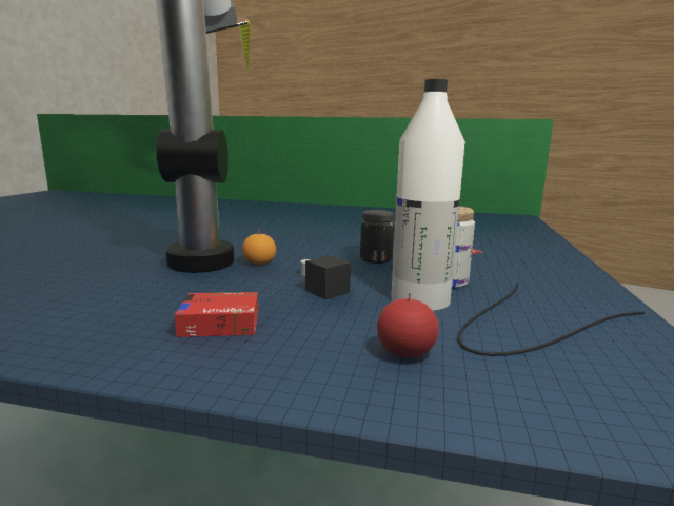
Length of the straight line joining the box seen at (217, 314) and the bottle seen at (428, 201) in m? Format: JSON
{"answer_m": 0.305}
Find the depth of the jar seen at (377, 236). Report lengths in m. Format: JSON
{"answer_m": 0.829}
how far away is the surface at (411, 209) from the camera in this shot
Report lengths in m. Format: JSON
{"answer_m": 0.597}
Camera distance of the surface at (250, 226) in m? Format: JSON
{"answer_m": 1.166}
Report the depth value at the cube seen at (328, 276). Report lengths in m. Format: JSON
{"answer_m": 0.651}
Which sits closer to the camera, the bottle seen at (428, 201) or the surface at (548, 441), in this frame? Format: JSON
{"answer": "surface at (548, 441)"}
